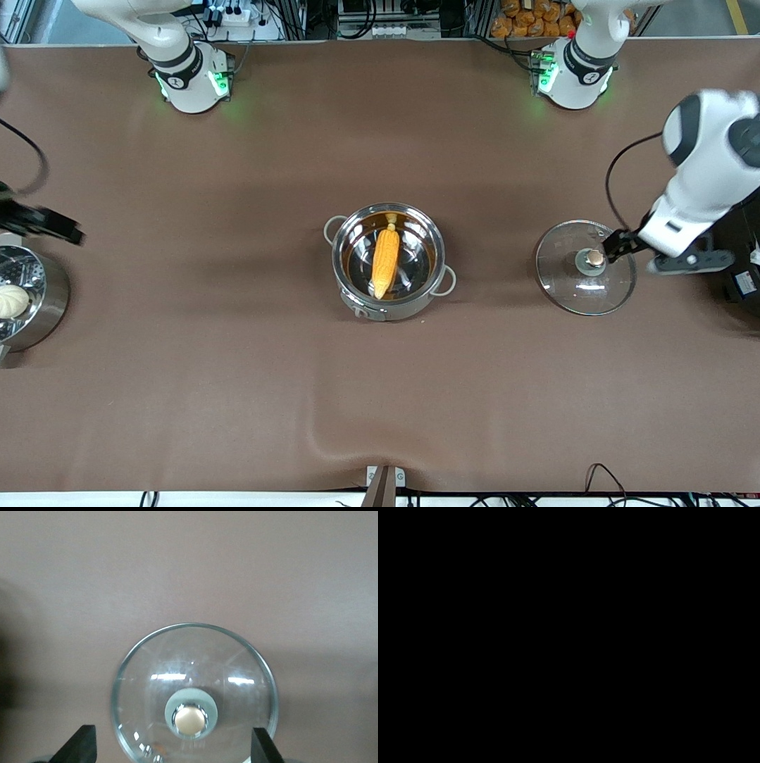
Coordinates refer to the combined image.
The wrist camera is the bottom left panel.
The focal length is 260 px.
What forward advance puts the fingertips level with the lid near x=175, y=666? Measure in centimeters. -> about 22.0 centimeters
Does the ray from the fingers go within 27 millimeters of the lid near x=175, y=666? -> yes
